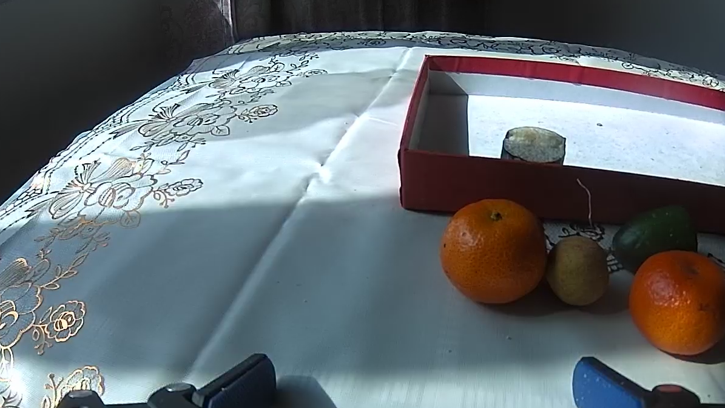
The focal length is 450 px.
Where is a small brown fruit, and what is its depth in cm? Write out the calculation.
Pixel: (577, 271)
Opposite edges: (577, 235), (577, 305)
Size in the image = 305 − 235 = 70 px
Physical size ≈ 2.8 cm
Depth = focal length × physical size ÷ size in the image = 450 × 2.8 ÷ 70 = 18.0 cm
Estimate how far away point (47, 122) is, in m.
0.52
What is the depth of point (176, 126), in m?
0.34
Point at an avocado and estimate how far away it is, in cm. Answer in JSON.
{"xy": [657, 231], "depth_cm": 18.8}
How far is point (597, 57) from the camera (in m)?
0.51
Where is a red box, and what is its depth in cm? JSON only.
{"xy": [442, 175], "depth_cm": 22.0}
